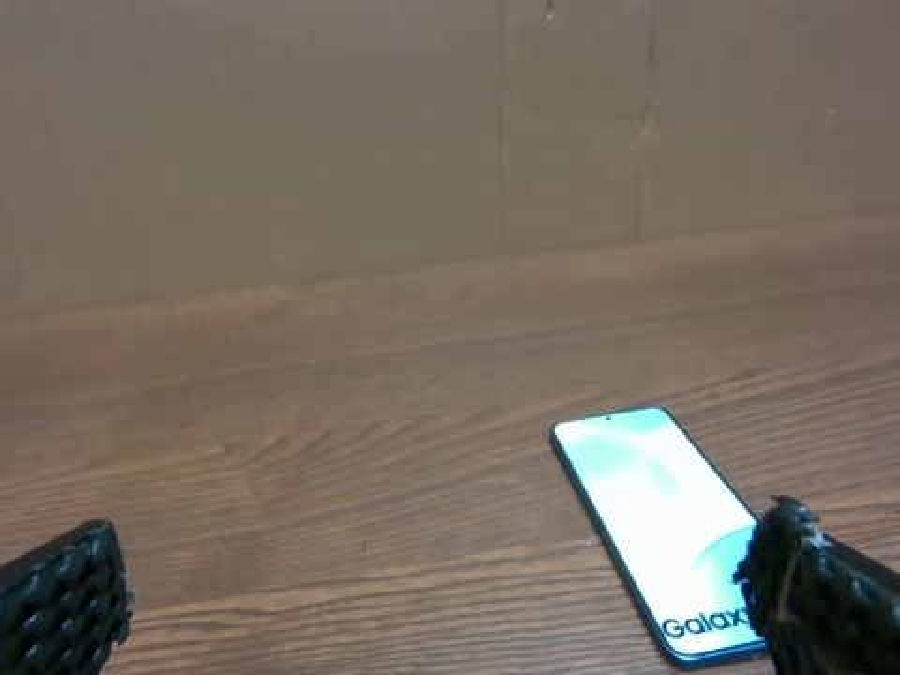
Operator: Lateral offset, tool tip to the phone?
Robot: Right 12.6 cm.
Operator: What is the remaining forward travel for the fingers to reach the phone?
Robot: 16.3 cm.
